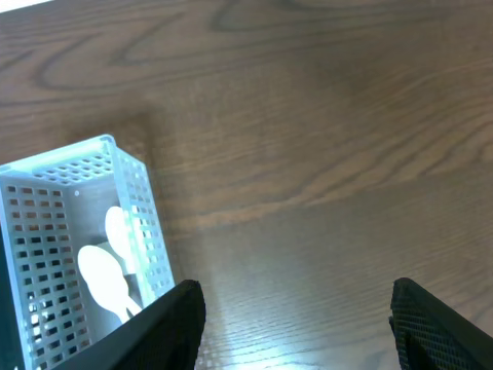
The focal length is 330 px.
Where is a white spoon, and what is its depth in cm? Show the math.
Location: (100, 267)
Edge pixels: (90, 291), (122, 275)
Apparent span = √((122 − 90)² + (291 − 275)²) = 36 px
Physical span ≈ 3.8 cm
Depth = focal length × physical span ÷ apparent span = 330 × 3.8 ÷ 36 = 34.8 cm
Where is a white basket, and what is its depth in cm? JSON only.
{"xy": [59, 186], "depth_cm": 39.2}
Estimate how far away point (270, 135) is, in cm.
41.2
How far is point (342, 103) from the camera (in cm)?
41.5
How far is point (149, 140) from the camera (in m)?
0.416
